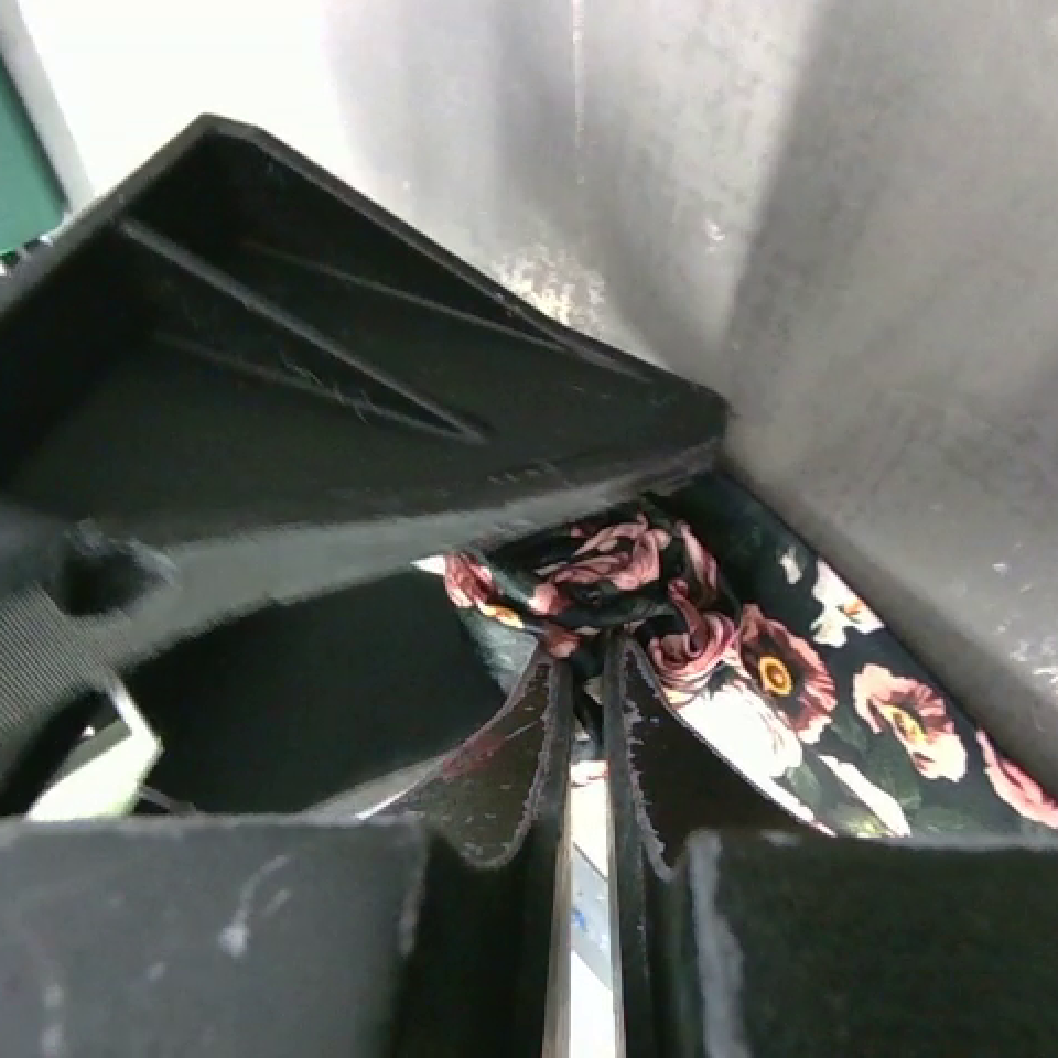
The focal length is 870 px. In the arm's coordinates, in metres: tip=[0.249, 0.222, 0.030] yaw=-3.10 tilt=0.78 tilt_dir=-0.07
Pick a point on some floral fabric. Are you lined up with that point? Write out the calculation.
Floral fabric: pixel (774, 660)
Where the gripper would land if lowered vertically: (687, 581)
Gap right in the image ≈ 0.024 m
Gap up in the image ≈ 0.007 m, after correcting for the viewing angle (in raw pixels, the point is below the landing spot)
Image right, in the arm's axes = (cos(yaw), sin(yaw)) = (cos(-3.10), sin(-3.10)) = (-0.999, -0.042)
Image up, in the arm's axes = (-sin(yaw), cos(yaw)) = (0.042, -0.999)
Move = gap right · image right + gap up · image up = 0.024 · (-0.999, -0.042) + 0.007 · (0.042, -0.999) = (-0.024, -0.008) m
New position = tip + move = (0.249, 0.222) + (-0.024, -0.008) = (0.225, 0.214) m
Length of the move = √((-0.024)² + (-0.008)²) = 0.025 m
Lined up (within 0.02 m)? 0.025 ≥ 0.02, so no
